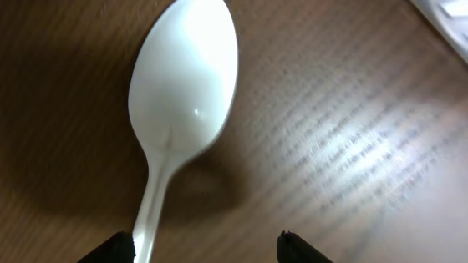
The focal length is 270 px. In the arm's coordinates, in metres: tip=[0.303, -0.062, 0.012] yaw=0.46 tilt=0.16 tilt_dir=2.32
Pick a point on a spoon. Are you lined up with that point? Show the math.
Spoon: pixel (185, 76)
Spot straight below the gripper: (203, 210)
Gap right in the picture ≈ -0.007 m
Gap up in the picture ≈ 0.057 m
Picture right, in the arm's axes = (cos(yaw), sin(yaw)) = (cos(0.46), sin(0.46)) = (0.896, 0.444)
Picture up, in the arm's axes = (-sin(yaw), cos(yaw)) = (-0.444, 0.896)
Move = gap right * picture right + gap up * picture up = -0.007 * (0.896, 0.444) + 0.057 * (-0.444, 0.896) = (-0.032, 0.048) m
Target = tip + move = (0.303, -0.062) + (-0.032, 0.048) = (0.271, -0.014) m
Distance to move = sqrt((-0.032)^2 + 0.048^2) = 0.058 m
Lined up (within 0.02 m)? 0.058 >= 0.02, so no
